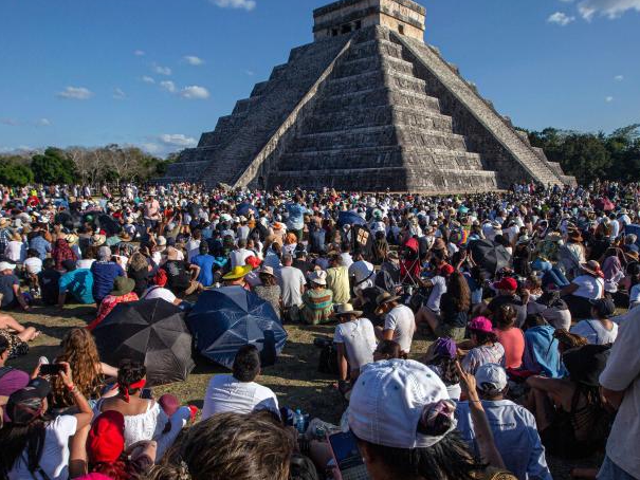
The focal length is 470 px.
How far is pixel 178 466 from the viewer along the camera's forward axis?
1388mm

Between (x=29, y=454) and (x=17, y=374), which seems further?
(x=17, y=374)

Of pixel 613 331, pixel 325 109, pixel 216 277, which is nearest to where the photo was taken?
pixel 613 331

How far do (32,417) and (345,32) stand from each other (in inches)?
1889

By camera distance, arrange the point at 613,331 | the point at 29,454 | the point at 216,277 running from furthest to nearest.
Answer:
the point at 216,277 > the point at 613,331 > the point at 29,454

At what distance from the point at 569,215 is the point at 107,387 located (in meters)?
18.1

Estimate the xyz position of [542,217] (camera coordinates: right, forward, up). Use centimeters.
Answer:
(851, 1834, 83)

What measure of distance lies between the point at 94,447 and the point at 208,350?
296 centimetres

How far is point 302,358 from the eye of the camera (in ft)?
24.2

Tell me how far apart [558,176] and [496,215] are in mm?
23408

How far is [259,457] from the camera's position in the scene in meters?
1.44

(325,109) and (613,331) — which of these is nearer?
(613,331)

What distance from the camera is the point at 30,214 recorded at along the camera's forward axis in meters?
17.9

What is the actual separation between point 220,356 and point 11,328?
3.08m

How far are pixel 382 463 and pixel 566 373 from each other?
4.49 metres

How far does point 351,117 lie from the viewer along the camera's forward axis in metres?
35.3

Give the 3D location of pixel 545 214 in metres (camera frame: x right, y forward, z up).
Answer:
(9.04, 19.24, 1.00)

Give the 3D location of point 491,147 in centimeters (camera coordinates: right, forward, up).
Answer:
(1273, 3601, 679)

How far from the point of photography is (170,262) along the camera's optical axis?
10138 millimetres

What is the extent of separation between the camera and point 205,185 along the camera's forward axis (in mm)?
35564

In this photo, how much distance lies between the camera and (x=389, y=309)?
640 centimetres

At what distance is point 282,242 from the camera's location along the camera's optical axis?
12.8 m

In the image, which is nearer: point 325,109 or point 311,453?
point 311,453
